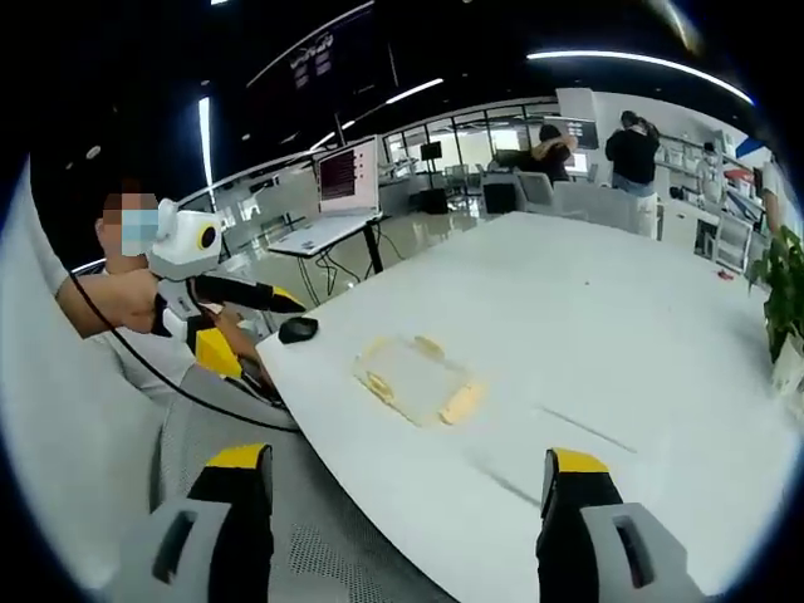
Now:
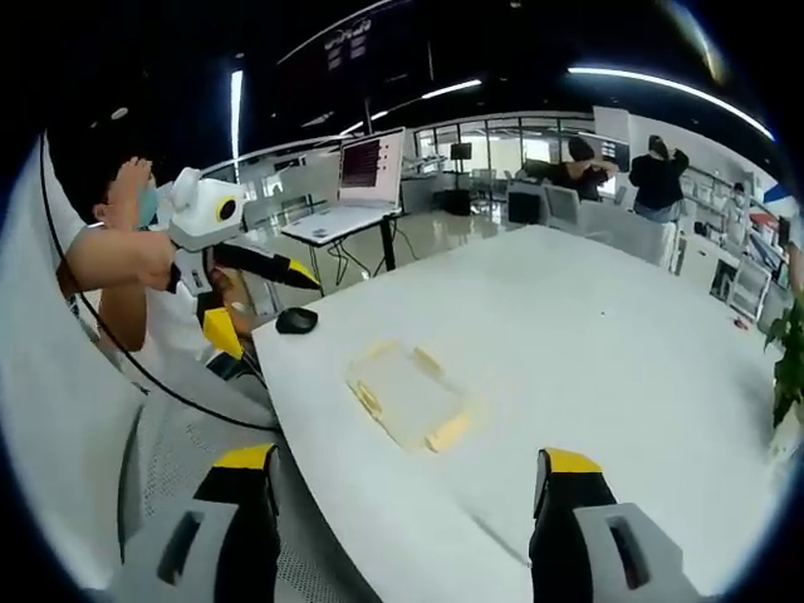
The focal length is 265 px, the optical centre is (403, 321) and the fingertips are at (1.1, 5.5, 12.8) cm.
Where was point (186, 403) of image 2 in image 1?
[213, 409]
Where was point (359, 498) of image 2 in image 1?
[383, 476]
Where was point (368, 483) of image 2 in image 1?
[390, 461]
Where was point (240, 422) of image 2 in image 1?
[264, 424]
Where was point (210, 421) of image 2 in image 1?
[238, 424]
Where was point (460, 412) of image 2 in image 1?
[467, 387]
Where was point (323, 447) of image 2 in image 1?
[343, 438]
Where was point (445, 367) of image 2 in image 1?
[445, 349]
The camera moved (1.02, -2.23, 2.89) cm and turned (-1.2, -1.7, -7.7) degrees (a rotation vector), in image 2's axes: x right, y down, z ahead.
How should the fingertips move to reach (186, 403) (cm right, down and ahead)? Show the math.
Match in image 1: (213, 409)
Lens distortion: too large to triangulate
Depth by eye: about 19.3 cm
Right of the camera: about -22.2 cm
Down from the camera: about 8.4 cm
From the fingertips = (right, down, depth) - fingertips = (-22.2, 8.4, 19.3) - (1.1, 5.5, 12.8) = (-23.3, 2.9, 6.5) cm
Would the fingertips close on that exact spot? no
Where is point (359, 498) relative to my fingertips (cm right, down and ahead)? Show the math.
Match in image 1: (383, 476)
Lens distortion: too large to triangulate
Depth by eye: about 22.9 cm
Right of the camera: about -4.6 cm
Down from the camera: about 18.4 cm
From the fingertips = (right, down, depth) - fingertips = (-4.6, 18.4, 22.9) - (1.1, 5.5, 12.8) = (-5.7, 12.9, 10.1) cm
Would the fingertips close on that exact spot? no
